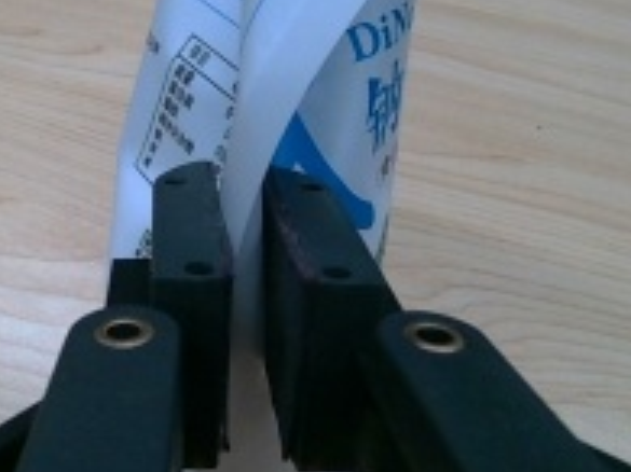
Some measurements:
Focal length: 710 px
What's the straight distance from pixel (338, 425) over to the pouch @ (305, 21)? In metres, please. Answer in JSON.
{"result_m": 0.050}
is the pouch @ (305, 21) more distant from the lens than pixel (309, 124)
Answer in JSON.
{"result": false}
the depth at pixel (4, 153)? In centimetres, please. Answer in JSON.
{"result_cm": 24.8}
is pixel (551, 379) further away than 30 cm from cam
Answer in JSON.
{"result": false}
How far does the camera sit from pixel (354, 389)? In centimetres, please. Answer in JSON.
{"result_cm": 8.1}
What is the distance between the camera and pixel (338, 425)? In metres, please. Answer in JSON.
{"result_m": 0.083}
